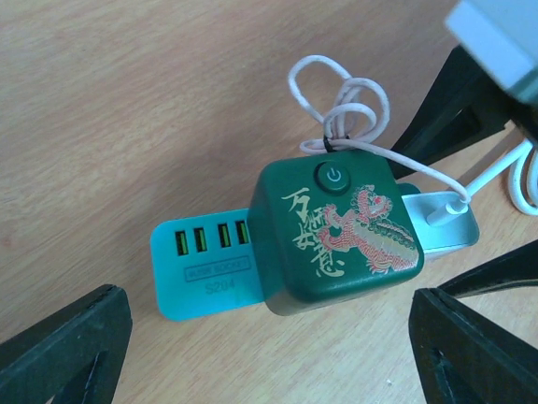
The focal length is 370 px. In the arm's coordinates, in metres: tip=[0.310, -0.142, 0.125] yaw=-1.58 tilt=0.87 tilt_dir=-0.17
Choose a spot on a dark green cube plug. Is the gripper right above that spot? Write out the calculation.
Dark green cube plug: at (333, 238)
Where the gripper would land: (229, 320)
Offset right in the picture ≈ 0.029 m
Offset up in the picture ≈ 0.026 m
Picture right, in the arm's axes = (cos(yaw), sin(yaw)) = (cos(-1.58), sin(-1.58)) = (-0.009, -1.000)
Picture up, in the arm's axes = (-sin(yaw), cos(yaw)) = (1.000, -0.009)
Move = offset right · picture right + offset up · picture up = 0.029 · (-0.009, -1.000) + 0.026 · (1.000, -0.009) = (0.026, -0.029) m
Goal = tip + move = (0.310, -0.142) + (0.026, -0.029) = (0.336, -0.171) m
Distance to move = √(0.026² + (-0.029)²) = 0.039 m
Lined up (within 0.02 m)? 0.039 ≥ 0.02, so no
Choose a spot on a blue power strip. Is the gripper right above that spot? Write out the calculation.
Blue power strip: at (203, 258)
Where the gripper would land: (229, 320)
Offset right in the picture ≈ -0.017 m
Offset up in the picture ≈ 0.027 m
Picture right, in the arm's axes = (cos(yaw), sin(yaw)) = (cos(-1.58), sin(-1.58)) = (-0.009, -1.000)
Picture up, in the arm's axes = (-sin(yaw), cos(yaw)) = (1.000, -0.009)
Move = offset right · picture right + offset up · picture up = -0.017 · (-0.009, -1.000) + 0.027 · (1.000, -0.009) = (0.027, 0.017) m
Goal = tip + move = (0.310, -0.142) + (0.027, 0.017) = (0.337, -0.125) m
Distance to move = √(0.027² + 0.017²) = 0.032 m
Lined up (within 0.02 m)? 0.032 ≥ 0.02, so no
